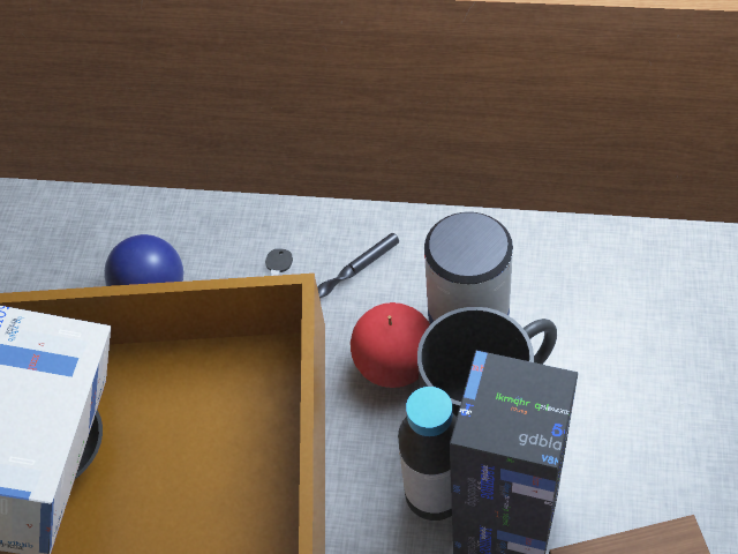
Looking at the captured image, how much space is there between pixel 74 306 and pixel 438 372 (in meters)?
0.295

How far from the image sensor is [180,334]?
89.8cm

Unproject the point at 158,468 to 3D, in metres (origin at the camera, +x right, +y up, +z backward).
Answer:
(-0.164, -0.149, -0.840)

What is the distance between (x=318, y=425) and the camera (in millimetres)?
807

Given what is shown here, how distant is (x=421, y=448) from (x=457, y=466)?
2.54 inches

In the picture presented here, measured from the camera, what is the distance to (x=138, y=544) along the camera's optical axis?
2.644 ft

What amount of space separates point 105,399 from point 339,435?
0.196 meters

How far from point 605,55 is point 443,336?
0.350m

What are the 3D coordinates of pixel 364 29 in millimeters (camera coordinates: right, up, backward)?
(-4, 231, -1001)

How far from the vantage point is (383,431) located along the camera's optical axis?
0.846 meters

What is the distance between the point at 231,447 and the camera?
846 millimetres

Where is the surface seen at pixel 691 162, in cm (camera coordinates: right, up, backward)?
(32.9, 11.7, -108.7)

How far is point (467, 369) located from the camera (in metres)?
0.856

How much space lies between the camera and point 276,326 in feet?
2.925

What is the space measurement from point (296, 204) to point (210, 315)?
0.158 metres

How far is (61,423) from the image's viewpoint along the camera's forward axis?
0.754 m

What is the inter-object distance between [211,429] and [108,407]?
0.089 metres

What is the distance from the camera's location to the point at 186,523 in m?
0.812
